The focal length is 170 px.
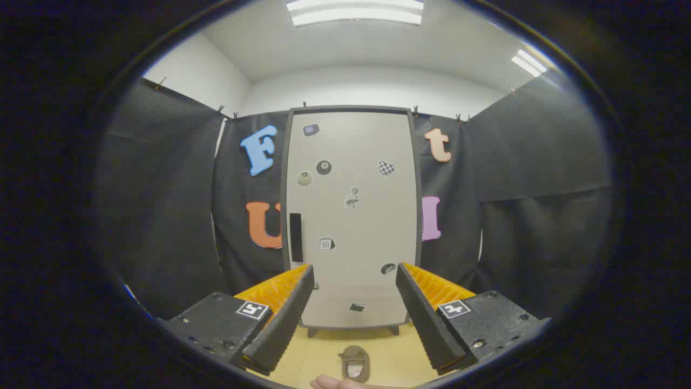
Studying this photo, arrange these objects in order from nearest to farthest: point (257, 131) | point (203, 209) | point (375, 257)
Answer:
point (375, 257)
point (203, 209)
point (257, 131)

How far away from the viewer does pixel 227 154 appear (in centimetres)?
99.6

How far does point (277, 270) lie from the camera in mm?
931

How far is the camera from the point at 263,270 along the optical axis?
36.44 inches

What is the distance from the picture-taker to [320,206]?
1.589ft

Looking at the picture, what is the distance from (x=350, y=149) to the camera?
50.3 centimetres

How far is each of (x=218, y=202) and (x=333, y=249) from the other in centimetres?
99.1

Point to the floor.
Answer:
(318, 351)

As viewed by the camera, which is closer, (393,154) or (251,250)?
(393,154)

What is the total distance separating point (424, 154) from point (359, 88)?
1.074 metres

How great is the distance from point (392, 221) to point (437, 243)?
0.739 metres

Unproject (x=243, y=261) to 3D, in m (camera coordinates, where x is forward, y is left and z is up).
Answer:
(0.924, 0.720, -0.496)

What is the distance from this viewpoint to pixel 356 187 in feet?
1.612

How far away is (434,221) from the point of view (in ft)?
3.319

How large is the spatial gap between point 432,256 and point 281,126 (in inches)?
56.56

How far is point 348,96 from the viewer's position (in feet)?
4.623

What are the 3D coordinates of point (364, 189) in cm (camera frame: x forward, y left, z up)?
(49.1, -3.8, 2.4)
